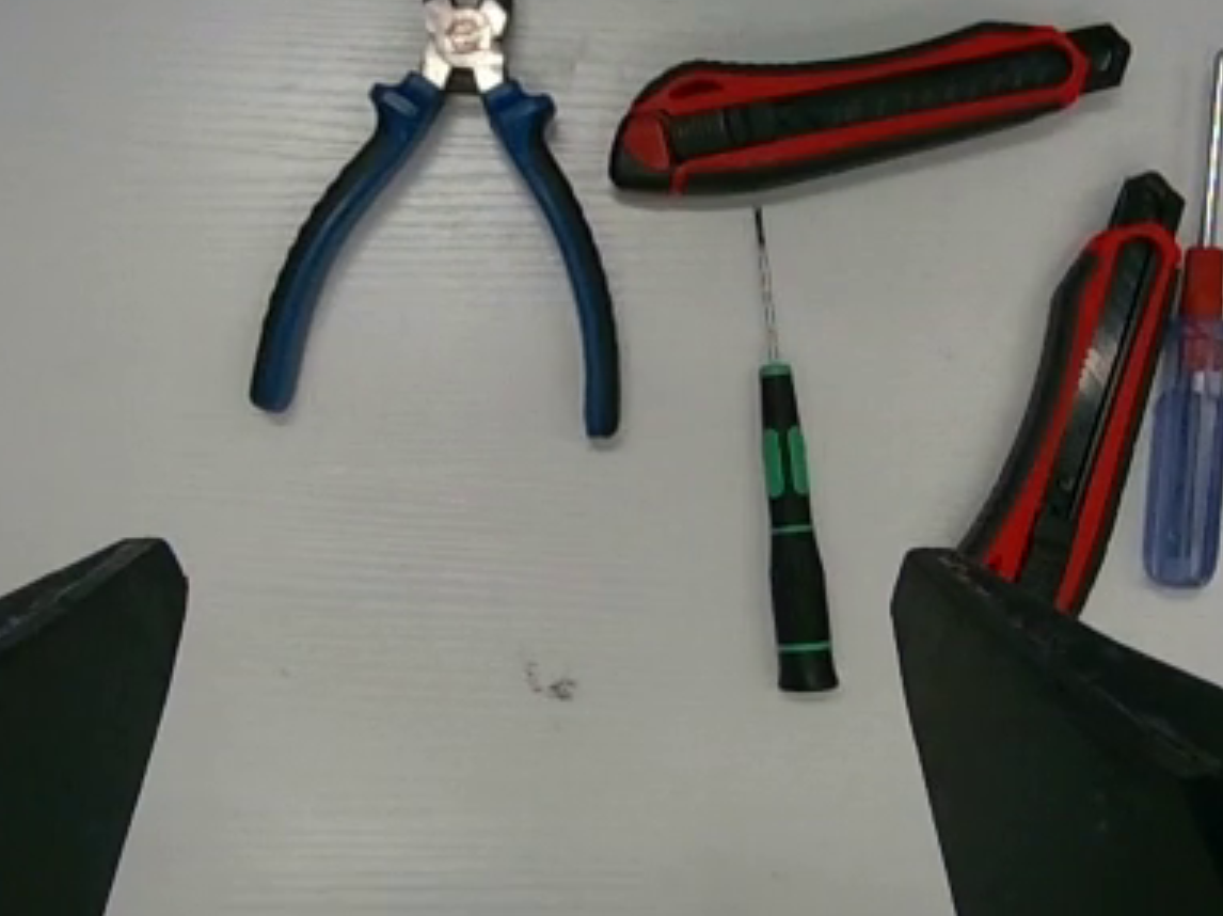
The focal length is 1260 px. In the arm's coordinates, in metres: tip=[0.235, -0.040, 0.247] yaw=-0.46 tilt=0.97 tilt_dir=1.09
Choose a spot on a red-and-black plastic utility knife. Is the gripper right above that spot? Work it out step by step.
Red-and-black plastic utility knife: pixel (1045, 530)
Where the gripper would land: (543, 549)
Error right in the picture ≈ 0.147 m
Error up in the picture ≈ 0.006 m
Picture right, in the arm's axes = (cos(yaw), sin(yaw)) = (cos(-0.46), sin(-0.46)) = (0.896, -0.444)
Picture up, in the arm's axes = (-sin(yaw), cos(yaw)) = (0.444, 0.896)
Move = error right * picture right + error up * picture up = 0.147 * (0.896, -0.444) + 0.006 * (0.444, 0.896) = (0.134, -0.060) m
Target = tip + move = (0.235, -0.040) + (0.134, -0.060) = (0.369, -0.100) m
Distance to move = sqrt(0.134^2 + (-0.060)^2) = 0.147 m
Lined up (within 0.02 m)? 0.147 >= 0.02, so no
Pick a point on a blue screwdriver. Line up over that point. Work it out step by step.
Blue screwdriver: pixel (1192, 411)
Where the gripper would land: (543, 549)
Error right in the picture ≈ 0.194 m
Error up in the picture ≈ 0.041 m
Picture right, in the arm's axes = (cos(yaw), sin(yaw)) = (cos(-0.46), sin(-0.46)) = (0.896, -0.444)
Picture up, in the arm's axes = (-sin(yaw), cos(yaw)) = (0.444, 0.896)
Move = error right * picture right + error up * picture up = 0.194 * (0.896, -0.444) + 0.041 * (0.444, 0.896) = (0.192, -0.049) m
Target = tip + move = (0.235, -0.040) + (0.192, -0.049) = (0.427, -0.089) m
Distance to move = sqrt(0.192^2 + (-0.049)^2) = 0.198 m
Lined up before the move (within 0.02 m)? 0.198 >= 0.02, so no
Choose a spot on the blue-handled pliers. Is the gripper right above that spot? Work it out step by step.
Blue-handled pliers: pixel (469, 40)
Where the gripper would land: (543, 549)
Error right in the picture ≈ -0.024 m
Error up in the picture ≈ 0.156 m
Picture right, in the arm's axes = (cos(yaw), sin(yaw)) = (cos(-0.46), sin(-0.46)) = (0.896, -0.444)
Picture up, in the arm's axes = (-sin(yaw), cos(yaw)) = (0.444, 0.896)
Move = error right * picture right + error up * picture up = -0.024 * (0.896, -0.444) + 0.156 * (0.444, 0.896) = (0.048, 0.150) m
Target = tip + move = (0.235, -0.040) + (0.048, 0.150) = (0.283, 0.110) m
Distance to move = sqrt(0.048^2 + 0.150^2) = 0.157 m
Lined up (within 0.02 m)? 0.157 >= 0.02, so no
